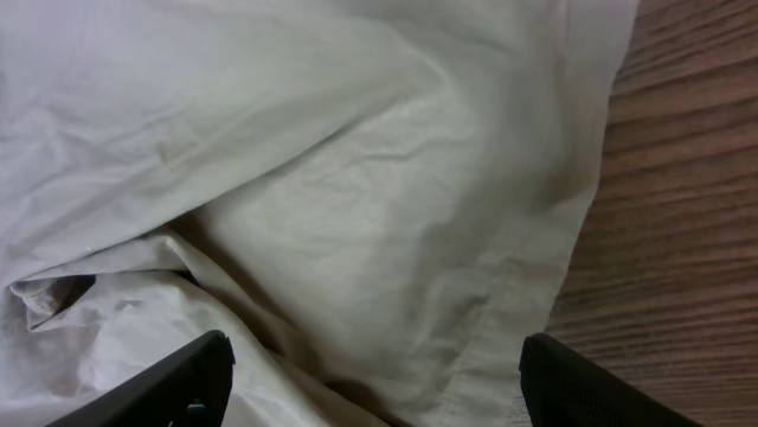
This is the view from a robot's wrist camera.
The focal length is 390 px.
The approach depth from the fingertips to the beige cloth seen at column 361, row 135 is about 9.6 cm.
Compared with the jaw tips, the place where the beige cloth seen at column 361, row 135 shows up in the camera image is higher.
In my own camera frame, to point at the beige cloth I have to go up.
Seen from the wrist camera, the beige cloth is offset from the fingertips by 0.7 cm to the left.
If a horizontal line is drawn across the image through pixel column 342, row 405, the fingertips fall above it.
